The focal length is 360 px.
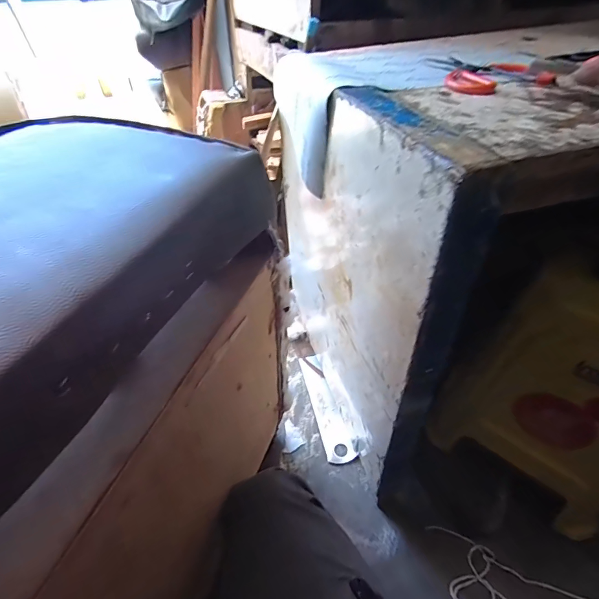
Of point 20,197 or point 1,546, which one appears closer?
point 1,546

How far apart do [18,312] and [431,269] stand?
1.041 feet

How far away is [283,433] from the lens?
876 mm

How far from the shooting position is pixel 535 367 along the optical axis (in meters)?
0.61

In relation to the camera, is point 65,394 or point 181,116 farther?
point 181,116

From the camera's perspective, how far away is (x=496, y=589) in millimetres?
667

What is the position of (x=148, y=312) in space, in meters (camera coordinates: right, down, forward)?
(-0.122, 0.010, 0.291)

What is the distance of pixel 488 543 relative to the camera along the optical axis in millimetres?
714

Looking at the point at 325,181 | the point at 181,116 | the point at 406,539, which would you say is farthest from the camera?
the point at 181,116

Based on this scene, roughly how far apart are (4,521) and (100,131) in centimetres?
35.6

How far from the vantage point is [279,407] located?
2.291 feet

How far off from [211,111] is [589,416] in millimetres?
1379

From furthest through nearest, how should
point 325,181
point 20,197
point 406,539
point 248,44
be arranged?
point 248,44 > point 406,539 > point 325,181 > point 20,197

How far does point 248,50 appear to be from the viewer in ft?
3.82

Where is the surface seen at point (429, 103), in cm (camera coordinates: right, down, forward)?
(15.4, -23.3, 43.0)

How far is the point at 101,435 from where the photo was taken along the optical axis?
0.29 m

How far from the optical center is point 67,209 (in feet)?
0.89

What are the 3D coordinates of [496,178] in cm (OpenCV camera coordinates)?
(15.8, -9.7, 29.1)

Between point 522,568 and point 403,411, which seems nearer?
point 403,411

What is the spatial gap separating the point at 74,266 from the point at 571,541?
958 mm

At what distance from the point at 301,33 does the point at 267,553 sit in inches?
38.10

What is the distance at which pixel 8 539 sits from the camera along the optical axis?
0.764 feet

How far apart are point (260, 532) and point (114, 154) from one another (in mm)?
507
